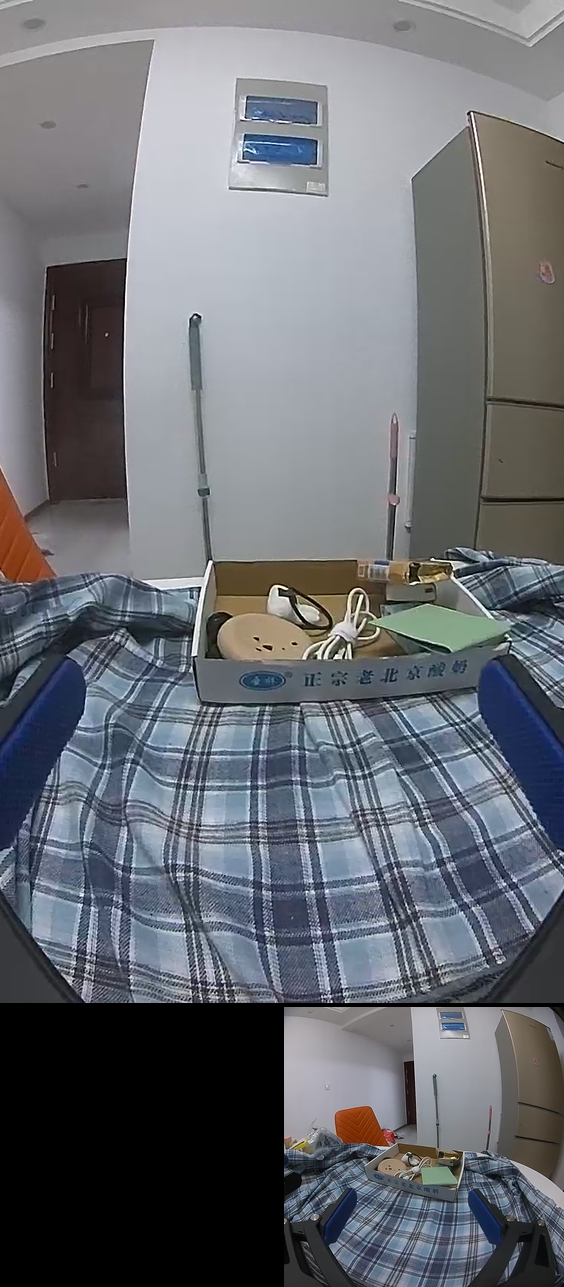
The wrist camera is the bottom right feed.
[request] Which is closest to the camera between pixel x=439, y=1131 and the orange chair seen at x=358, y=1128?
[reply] The orange chair seen at x=358, y=1128, I think.
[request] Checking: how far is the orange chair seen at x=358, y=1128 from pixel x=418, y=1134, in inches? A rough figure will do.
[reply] About 30 inches apart.
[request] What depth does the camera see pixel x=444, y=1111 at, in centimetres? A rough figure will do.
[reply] I'd say 140 centimetres.
